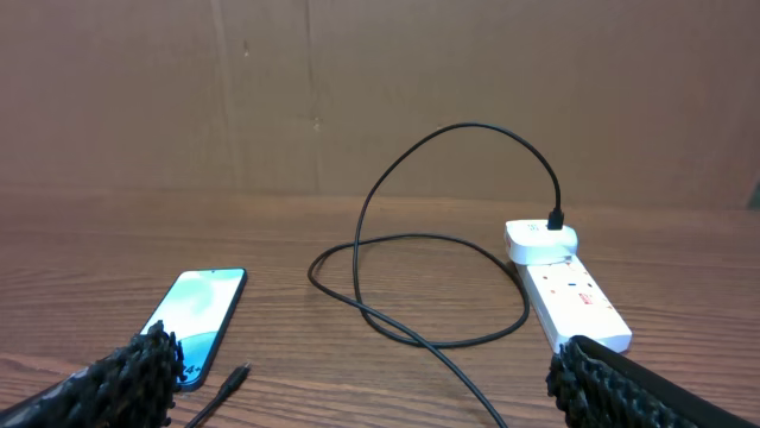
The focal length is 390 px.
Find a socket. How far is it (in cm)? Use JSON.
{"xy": [576, 296], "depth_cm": 35.2}
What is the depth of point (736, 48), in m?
0.490
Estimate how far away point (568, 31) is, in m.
0.507
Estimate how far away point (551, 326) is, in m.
0.333
